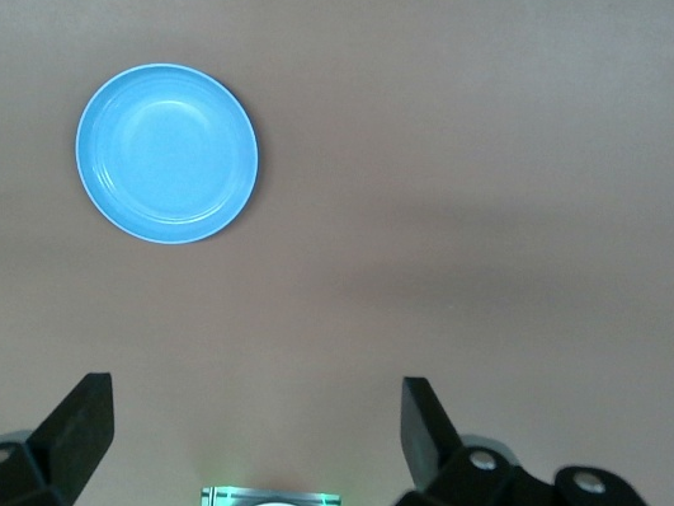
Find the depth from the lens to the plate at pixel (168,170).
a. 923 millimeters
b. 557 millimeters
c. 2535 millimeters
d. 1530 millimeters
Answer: b
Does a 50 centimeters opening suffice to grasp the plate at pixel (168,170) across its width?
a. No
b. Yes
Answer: b
